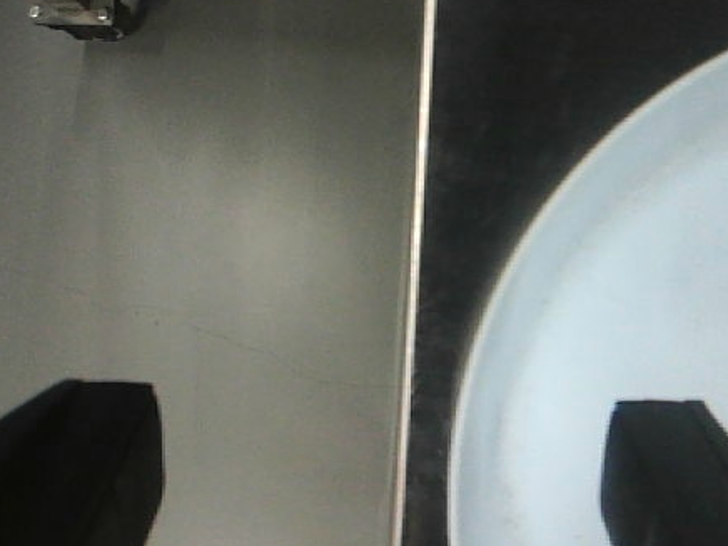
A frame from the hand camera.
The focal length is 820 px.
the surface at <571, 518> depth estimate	6.6 in.
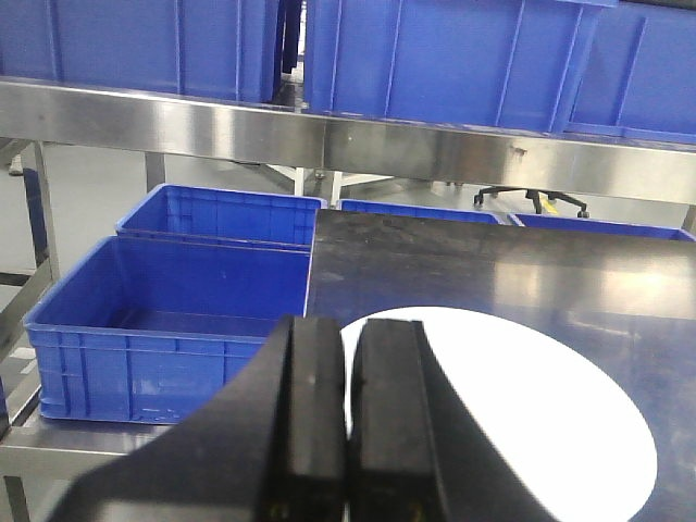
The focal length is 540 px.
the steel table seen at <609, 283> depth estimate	20.5 in.
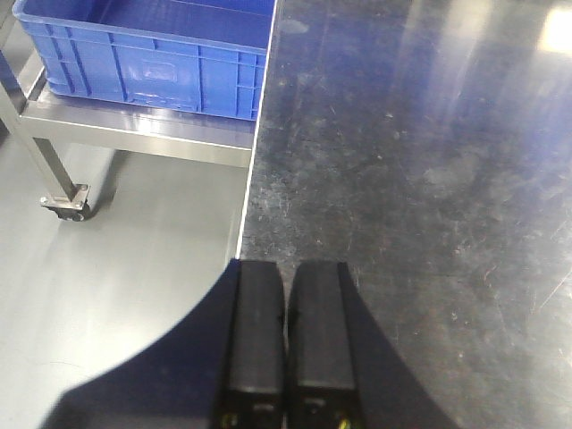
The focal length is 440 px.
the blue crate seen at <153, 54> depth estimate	28.4 in.
